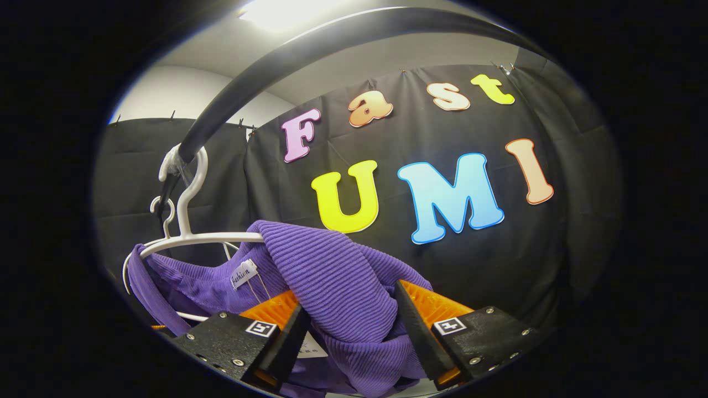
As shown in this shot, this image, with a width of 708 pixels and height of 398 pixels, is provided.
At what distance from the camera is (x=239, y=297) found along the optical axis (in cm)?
10.4

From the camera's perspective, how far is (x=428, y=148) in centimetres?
64.4

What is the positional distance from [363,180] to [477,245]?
547mm

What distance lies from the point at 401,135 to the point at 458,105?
1.122 feet

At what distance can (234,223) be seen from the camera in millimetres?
852

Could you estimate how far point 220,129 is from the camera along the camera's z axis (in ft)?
2.94

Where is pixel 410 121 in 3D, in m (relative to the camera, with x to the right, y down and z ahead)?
(0.247, -0.415, 0.692)

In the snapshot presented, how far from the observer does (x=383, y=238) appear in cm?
65.8

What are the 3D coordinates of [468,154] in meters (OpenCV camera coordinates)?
(0.448, -0.219, 0.571)

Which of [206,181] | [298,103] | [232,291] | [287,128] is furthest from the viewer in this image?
[298,103]

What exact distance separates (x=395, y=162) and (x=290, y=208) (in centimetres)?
56.9

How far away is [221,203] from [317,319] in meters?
1.06

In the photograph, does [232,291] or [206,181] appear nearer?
[232,291]

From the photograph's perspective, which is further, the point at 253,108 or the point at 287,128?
the point at 253,108

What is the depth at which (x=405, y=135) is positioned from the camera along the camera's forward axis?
27.28 inches

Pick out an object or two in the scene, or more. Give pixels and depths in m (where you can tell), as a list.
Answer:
- rail (310, 60)
- purple garment (337, 281): 0.094 m

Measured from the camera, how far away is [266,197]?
0.91 metres

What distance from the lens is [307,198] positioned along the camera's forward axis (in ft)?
2.78
